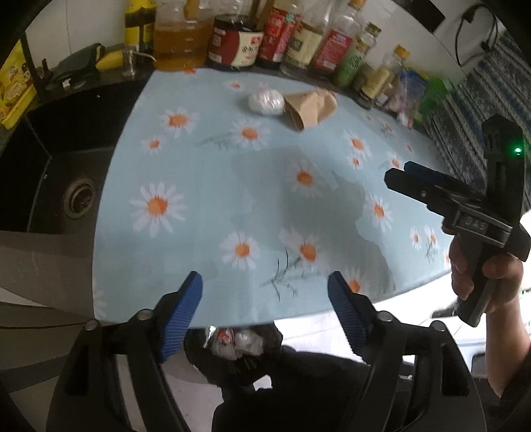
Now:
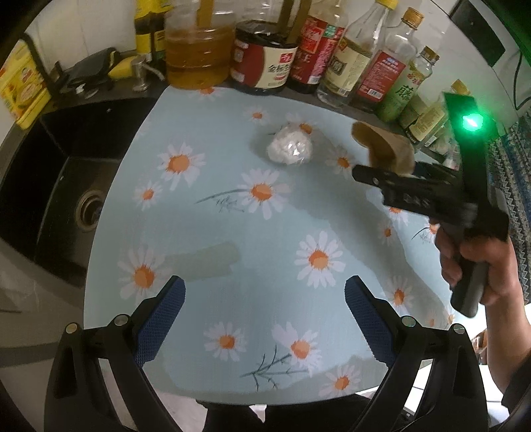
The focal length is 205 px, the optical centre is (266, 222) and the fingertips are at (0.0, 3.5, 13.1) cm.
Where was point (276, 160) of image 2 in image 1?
[257, 110]
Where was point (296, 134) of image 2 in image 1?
[270, 90]
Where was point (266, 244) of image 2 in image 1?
[260, 168]
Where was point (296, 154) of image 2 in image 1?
[272, 105]
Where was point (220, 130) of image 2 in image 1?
[208, 96]
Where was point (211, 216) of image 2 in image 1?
[212, 153]
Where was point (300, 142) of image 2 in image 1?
[274, 97]
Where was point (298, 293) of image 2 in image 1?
[294, 203]
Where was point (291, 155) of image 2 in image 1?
[268, 106]
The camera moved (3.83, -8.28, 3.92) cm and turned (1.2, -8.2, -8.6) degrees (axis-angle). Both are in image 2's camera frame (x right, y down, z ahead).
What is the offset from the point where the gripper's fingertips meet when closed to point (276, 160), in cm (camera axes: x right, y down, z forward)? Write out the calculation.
In image 1: (257, 110)
Lens distortion: too large to triangulate
Depth ≈ 22.7 cm
Right of the camera = (x - centre x) * depth / focal length = (276 - 266) * 22.7 / 205 = 1.1 cm
Down from the camera = (y - centre y) * depth / focal length = (160 - 222) * 22.7 / 205 = -6.9 cm
From the fingertips = (right, down, depth) - fingertips = (1.1, -6.9, 22.7) - (0.0, 3.5, 13.1) = (1.1, -10.4, 9.6) cm
Between the fingers? no
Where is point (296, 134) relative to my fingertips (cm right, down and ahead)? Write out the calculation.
In image 1: (270, 90)
Lens distortion: too large to triangulate
Depth ≈ 21.2 cm
Right of the camera ≈ 3.3 cm
Down from the camera ≈ -9.7 cm
From the fingertips = (right, down, depth) - fingertips = (3.3, -9.7, 21.2) - (0.0, 3.5, 13.1) = (3.3, -13.2, 8.1) cm
Between the fingers? no
